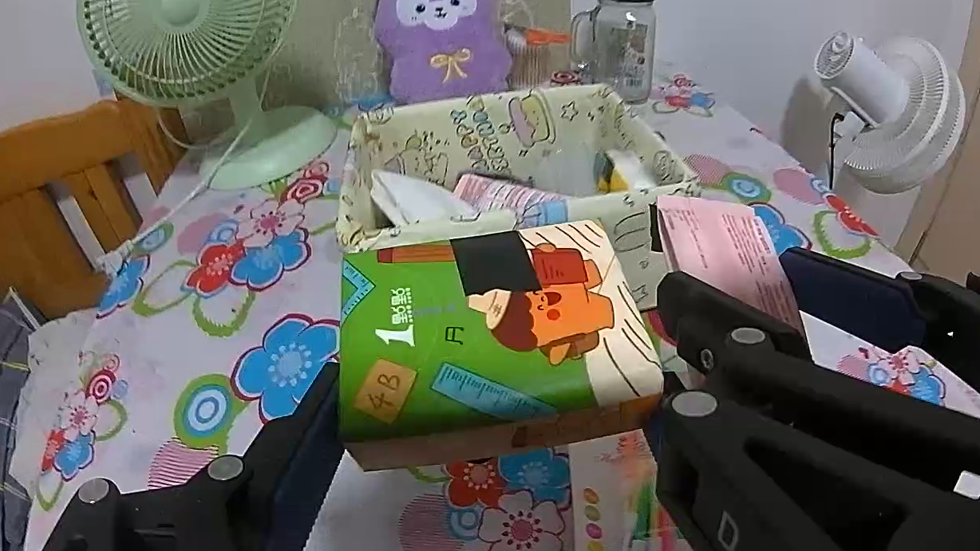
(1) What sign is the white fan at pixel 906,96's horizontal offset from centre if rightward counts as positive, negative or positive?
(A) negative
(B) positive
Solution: B
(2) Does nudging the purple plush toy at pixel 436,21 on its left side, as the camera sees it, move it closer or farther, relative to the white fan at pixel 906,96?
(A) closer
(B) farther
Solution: A
